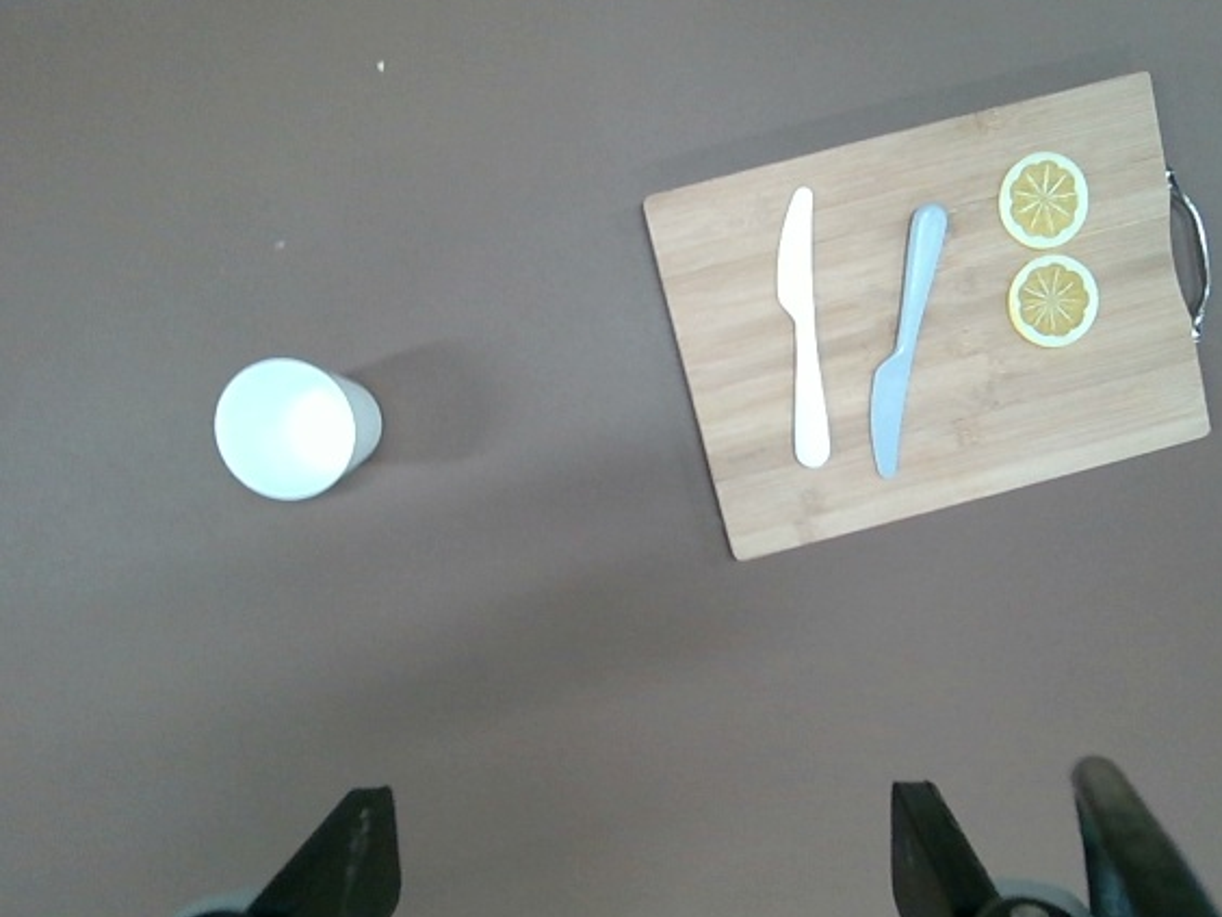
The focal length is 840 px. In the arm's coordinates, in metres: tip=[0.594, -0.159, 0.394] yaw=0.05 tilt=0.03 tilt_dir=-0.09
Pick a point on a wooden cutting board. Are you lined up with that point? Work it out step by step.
Wooden cutting board: at (930, 315)
Going straight down, the gripper lands at: (661, 511)
Error right in the image ≈ 0.173 m
Error up in the image ≈ 0.124 m
Image right, in the arm's axes = (cos(yaw), sin(yaw)) = (cos(0.05), sin(0.05)) = (0.999, 0.050)
Image up, in the arm's axes = (-sin(yaw), cos(yaw)) = (-0.050, 0.999)
Move = error right * image right + error up * image up = 0.173 * (0.999, 0.050) + 0.124 * (-0.050, 0.999) = (0.167, 0.133) m
Target = tip + move = (0.594, -0.159) + (0.167, 0.133) = (0.761, -0.026) m
Length of the move = sqrt(0.167^2 + 0.133^2) = 0.213 m
Lined up (within 0.02 m)? 0.213 >= 0.02, so no
